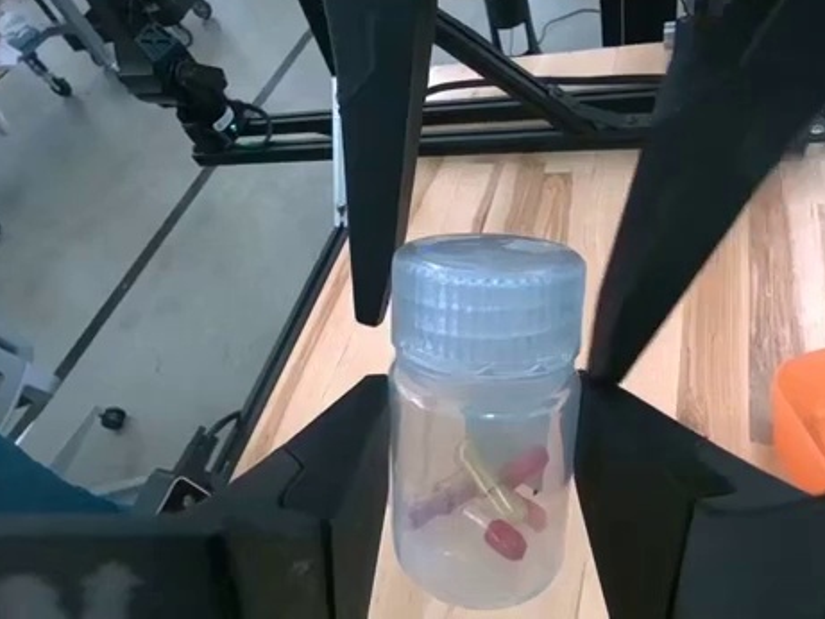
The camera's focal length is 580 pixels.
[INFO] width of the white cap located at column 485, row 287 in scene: 3.1 cm
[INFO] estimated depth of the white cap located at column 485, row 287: 8.5 cm
